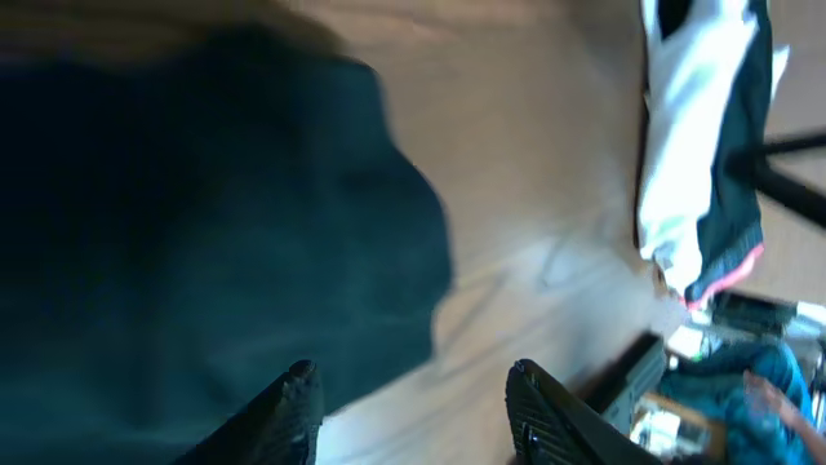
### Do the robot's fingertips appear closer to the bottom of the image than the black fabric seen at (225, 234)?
yes

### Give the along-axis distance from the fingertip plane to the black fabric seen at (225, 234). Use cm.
about 5 centimeters

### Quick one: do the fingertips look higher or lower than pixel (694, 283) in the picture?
lower

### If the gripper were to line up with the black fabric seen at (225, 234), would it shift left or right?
left

